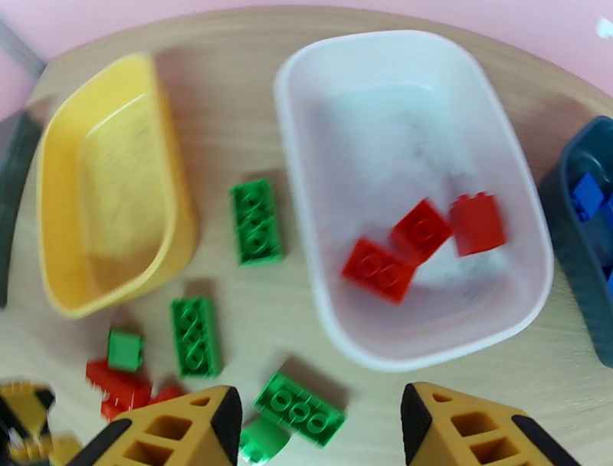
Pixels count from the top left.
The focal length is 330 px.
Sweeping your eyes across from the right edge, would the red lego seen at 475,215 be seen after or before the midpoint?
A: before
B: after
A: before
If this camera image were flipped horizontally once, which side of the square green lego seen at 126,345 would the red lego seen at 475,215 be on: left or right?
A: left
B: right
A: left
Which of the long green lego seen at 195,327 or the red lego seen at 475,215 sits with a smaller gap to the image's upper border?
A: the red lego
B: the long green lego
A: the red lego
